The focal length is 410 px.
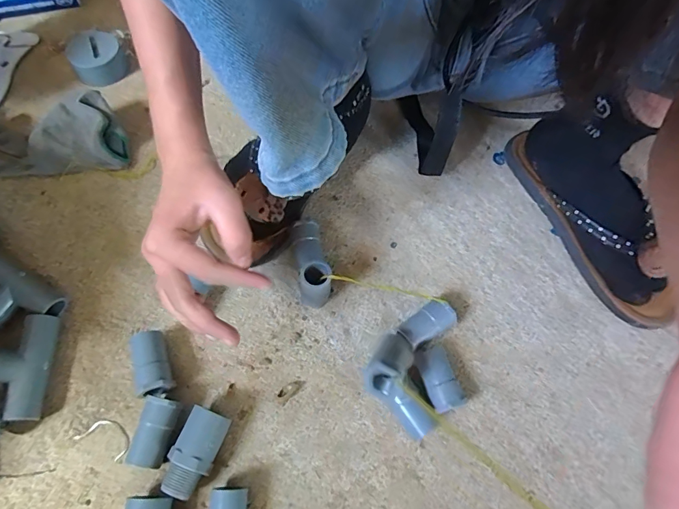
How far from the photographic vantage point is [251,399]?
36.1cm

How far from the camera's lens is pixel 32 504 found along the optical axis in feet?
1.048

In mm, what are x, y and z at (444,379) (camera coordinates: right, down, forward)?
(91, 109, 360)

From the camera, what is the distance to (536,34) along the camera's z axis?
352 millimetres

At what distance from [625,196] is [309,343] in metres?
0.343

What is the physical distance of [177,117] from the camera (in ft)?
0.941

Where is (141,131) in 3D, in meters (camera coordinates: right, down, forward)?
(-0.237, -0.147, 0.479)

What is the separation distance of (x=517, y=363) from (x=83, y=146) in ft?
1.649

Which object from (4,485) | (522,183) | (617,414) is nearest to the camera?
(4,485)

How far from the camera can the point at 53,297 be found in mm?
362

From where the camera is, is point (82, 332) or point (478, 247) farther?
point (478, 247)

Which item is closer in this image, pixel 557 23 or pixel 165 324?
pixel 557 23

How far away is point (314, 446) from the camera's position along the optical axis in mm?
349

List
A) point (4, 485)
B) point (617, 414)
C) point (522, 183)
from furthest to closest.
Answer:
point (522, 183) → point (617, 414) → point (4, 485)

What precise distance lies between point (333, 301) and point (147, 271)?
19.2 cm

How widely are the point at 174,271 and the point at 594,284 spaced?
0.401 metres

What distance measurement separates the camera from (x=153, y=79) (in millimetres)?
286

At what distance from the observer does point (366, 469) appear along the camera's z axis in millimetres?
344

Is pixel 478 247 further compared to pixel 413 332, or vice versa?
pixel 478 247

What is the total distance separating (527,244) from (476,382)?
165 millimetres

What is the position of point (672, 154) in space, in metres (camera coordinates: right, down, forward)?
(0.167, -0.050, 0.212)

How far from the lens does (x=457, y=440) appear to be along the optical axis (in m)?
0.360

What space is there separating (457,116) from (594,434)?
0.318 meters
